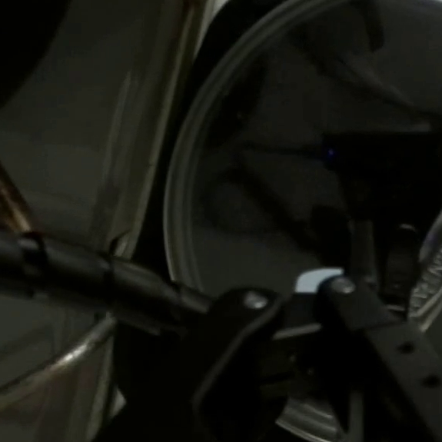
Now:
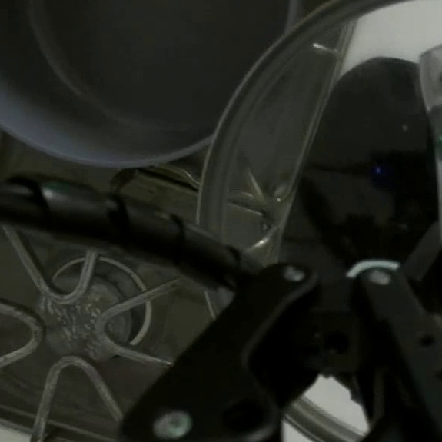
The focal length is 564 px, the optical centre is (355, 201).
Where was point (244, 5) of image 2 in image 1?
out of view
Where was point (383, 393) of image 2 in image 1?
on the gripper
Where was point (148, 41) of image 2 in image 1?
out of view
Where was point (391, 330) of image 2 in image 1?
on the gripper
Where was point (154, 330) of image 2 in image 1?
out of view
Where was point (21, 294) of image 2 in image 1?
out of view
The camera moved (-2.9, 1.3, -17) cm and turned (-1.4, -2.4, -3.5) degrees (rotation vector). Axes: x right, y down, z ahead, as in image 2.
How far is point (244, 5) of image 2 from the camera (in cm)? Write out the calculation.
Same point in image 1: out of view, so can't triangulate
Estimated depth ~ 33.9 cm
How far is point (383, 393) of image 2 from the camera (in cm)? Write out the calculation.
Same point in image 1: it moves with the camera, so can't triangulate
Estimated depth ~ 10.8 cm
